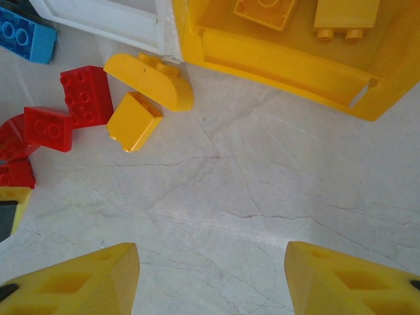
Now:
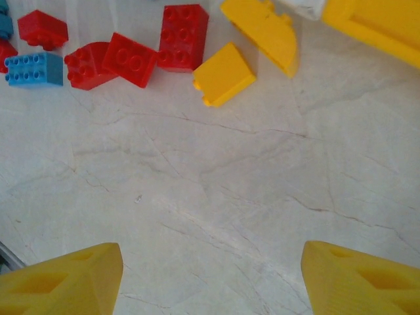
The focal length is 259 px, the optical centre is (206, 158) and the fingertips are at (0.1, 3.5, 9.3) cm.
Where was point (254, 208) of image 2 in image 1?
[198, 228]
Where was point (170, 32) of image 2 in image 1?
[72, 97]
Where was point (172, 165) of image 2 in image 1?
[120, 208]
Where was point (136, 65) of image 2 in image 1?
[54, 132]
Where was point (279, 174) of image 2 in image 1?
[208, 194]
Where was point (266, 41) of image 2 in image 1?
[150, 92]
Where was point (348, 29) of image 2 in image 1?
[209, 66]
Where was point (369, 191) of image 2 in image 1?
[283, 191]
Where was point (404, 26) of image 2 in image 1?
[248, 60]
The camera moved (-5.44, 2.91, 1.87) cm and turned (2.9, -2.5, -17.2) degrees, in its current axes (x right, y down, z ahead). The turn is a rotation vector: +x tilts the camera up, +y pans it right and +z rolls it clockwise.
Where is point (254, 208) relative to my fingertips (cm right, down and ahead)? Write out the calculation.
Match in image 1: (198, 228)
Lens distortion: small
Without the rotation = (198, 228) rotated by (-2.9, 2.5, 17.2) degrees = (187, 238)
Disparity in x = 187 − 254 = -67 px
Pixels from centre = 187 − 206 = -19 px
Depth = (focal length × move right − pixels from centre × move ahead) / disparity = (259 × (-5.44) − (-19) × 1.87) / (-67) = (-1408.96 − (-35.53)) / (-67) = -1373.43 / (-67) = 20.5 cm
Right of the camera = (x − centre x) × depth / focal length = (254 − 206) × 20.5 / 259 = 3.8 cm
Down from the camera = (y − centre y) × depth / focal length = (208 − 158) × 20.5 / 259 = 4.0 cm
Offset = (right, down, depth) − fingertips = (3.8, 4.0, 20.5) − (0.1, 3.5, 9.3) = (3.7, 0.5, 11.2) cm
Between the fingers? no
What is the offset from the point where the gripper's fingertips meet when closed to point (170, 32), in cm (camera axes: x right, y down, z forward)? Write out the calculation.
Match in image 1: (72, 97)
Lens distortion: small
Without the rotation = (72, 97) rotated by (-2.9, 2.5, 17.2) degrees = (109, 78)
Disparity in x = 109 − 170 = -61 px
Pixels from centre = 109 − 206 = -97 px
Depth = (focal length × move right − pixels from centre × move ahead) / disparity = (259 × (-5.44) − (-97) × 1.87) / (-61) = (-1408.96 − (-181.39)) / (-61) = -1227.57 / (-61) = 20.1 cm
Right of the camera = (x − centre x) × depth / focal length = (170 − 206) × 20.1 / 259 = -2.8 cm
Down from the camera = (y − centre y) × depth / focal length = (32 − 158) × 20.1 / 259 = -9.8 cm
Offset = (right, down, depth) − fingertips = (-2.8, -9.8, 20.1) − (0.1, 3.5, 9.3) = (-2.9, -13.3, 10.8) cm
Between the fingers? no
